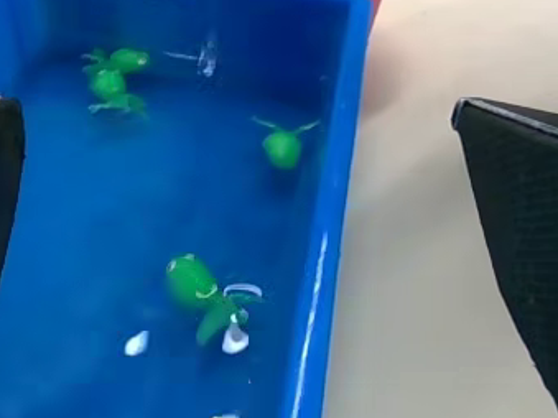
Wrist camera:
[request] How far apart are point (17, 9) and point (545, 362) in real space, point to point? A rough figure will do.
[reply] Roughly 301 mm.
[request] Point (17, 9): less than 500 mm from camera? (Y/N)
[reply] Y.
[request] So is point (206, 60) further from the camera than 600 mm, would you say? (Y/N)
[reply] N.
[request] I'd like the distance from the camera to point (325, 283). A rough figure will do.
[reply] Roughly 198 mm.
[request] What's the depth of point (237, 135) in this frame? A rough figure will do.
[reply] Roughly 319 mm.
